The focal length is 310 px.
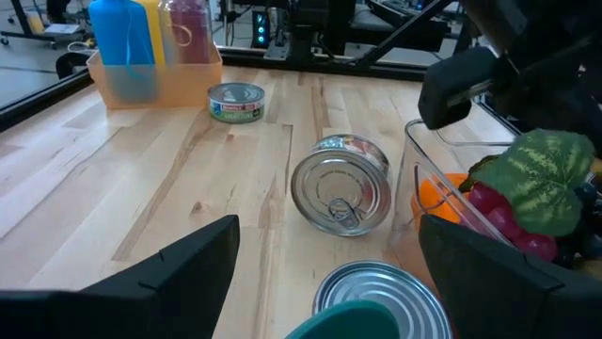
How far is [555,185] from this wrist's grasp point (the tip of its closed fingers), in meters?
0.124

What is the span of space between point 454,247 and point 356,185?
15.8 centimetres

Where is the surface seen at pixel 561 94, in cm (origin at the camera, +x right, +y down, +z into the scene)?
(15.5, -4.7, 18.1)

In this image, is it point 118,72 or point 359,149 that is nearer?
point 359,149

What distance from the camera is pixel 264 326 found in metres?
0.202

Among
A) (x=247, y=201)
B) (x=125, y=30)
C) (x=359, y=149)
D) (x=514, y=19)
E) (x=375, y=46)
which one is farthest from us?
(x=375, y=46)

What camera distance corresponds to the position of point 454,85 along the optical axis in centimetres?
18.8

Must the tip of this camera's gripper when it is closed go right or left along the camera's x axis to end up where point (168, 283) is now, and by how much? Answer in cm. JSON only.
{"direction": "left", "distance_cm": 3.7}

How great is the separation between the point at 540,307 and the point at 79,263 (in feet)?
0.926

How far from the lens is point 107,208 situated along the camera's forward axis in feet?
0.932

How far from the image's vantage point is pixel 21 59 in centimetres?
312.0

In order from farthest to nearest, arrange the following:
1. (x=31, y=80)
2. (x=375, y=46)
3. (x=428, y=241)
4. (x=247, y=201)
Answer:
(x=31, y=80), (x=375, y=46), (x=247, y=201), (x=428, y=241)

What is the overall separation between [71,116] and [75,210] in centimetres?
22.8

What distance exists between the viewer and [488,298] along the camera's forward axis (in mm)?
74

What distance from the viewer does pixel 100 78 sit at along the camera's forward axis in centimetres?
43.0

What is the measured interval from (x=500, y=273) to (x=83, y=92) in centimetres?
62.3

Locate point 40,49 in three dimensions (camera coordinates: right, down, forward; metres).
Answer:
(-3.021, -1.420, 3.466)

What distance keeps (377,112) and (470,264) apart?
477mm

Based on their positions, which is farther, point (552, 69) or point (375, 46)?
point (375, 46)

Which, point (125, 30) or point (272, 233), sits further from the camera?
point (125, 30)

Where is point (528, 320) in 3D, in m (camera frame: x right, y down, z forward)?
(0.047, 0.031, 0.063)

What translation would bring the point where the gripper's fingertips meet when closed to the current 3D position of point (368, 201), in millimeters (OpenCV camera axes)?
(42, 4, 138)

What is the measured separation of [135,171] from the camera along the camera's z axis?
1.099ft

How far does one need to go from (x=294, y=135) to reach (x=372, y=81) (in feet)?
1.073

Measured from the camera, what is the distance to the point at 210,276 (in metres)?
0.081

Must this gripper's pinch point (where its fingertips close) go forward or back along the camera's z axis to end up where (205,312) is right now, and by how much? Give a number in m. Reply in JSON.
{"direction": "back", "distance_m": 0.031}

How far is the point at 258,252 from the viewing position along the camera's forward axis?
25.5cm
